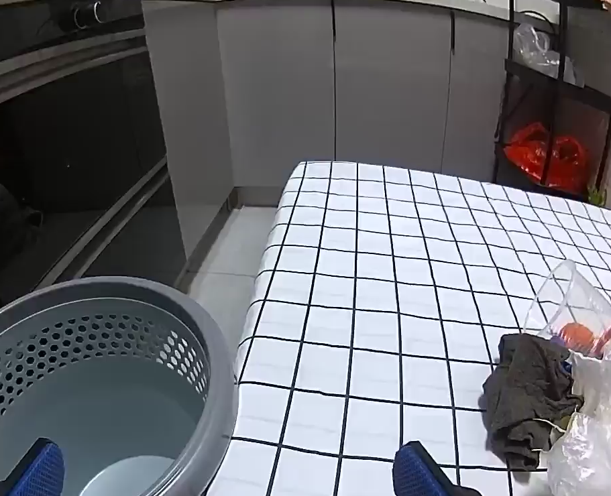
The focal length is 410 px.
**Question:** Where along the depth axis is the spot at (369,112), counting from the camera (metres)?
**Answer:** 1.25 m or so.

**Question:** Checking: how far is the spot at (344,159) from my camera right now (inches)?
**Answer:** 53 in from the camera.

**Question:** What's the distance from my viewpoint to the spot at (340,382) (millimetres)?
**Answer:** 280 mm from the camera.

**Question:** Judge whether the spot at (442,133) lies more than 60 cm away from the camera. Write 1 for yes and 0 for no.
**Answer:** 1

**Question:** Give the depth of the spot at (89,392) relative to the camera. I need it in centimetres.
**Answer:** It's about 38 cm away.

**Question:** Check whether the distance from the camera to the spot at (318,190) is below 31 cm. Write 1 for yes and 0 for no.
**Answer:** 0

